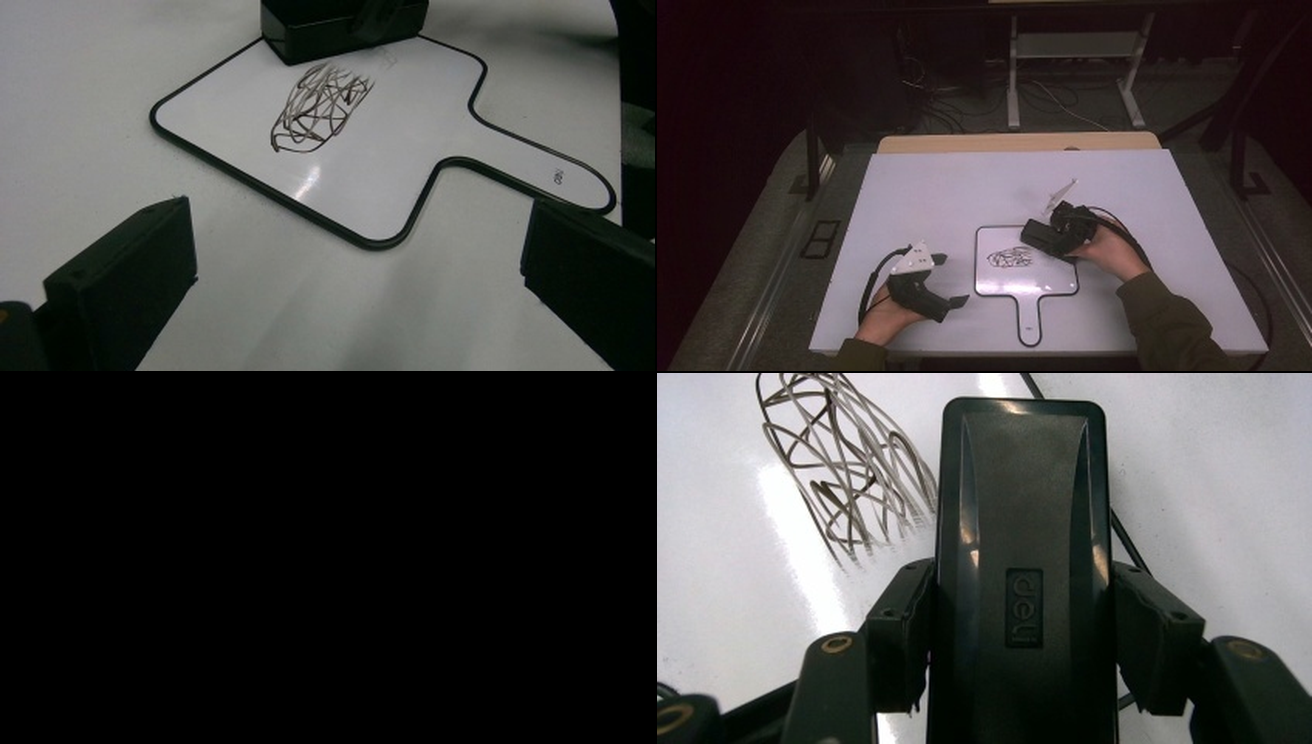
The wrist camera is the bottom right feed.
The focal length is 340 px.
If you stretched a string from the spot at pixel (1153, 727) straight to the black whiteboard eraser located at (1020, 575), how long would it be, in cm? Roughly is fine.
About 8 centimeters
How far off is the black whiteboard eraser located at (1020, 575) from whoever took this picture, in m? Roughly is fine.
About 0.08 meters
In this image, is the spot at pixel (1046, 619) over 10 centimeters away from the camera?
Nope
